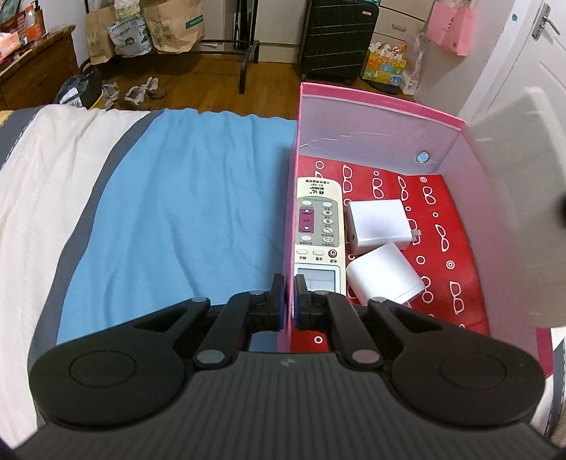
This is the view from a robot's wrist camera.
**Question:** Which would the camera see as farther away: the pink box at 382,103 or the blurred pale slab at 513,198?
**Answer:** The pink box.

**Question:** The blue blanket at 184,212 is less than 20 centimeters from camera, true?
**Answer:** No.

**Question:** Tell me if point 81,316 is beyond 30 centimeters from the camera.
**Answer:** No.

**Question:** Of the two, the cream remote at 318,230 and point 380,139, which is closest to the camera?
**Answer:** The cream remote at 318,230.

**Question:** Need to know if point 367,136 is further from the camera than point 288,65.
**Answer:** No.

**Question:** Is the camera closer to point 131,34 than to point 388,70?
**Answer:** Yes.

**Question:** Judging from the image, how far is the pink box at 382,103 from the blue blanket at 184,212?
**Answer:** Roughly 23.9 centimeters.

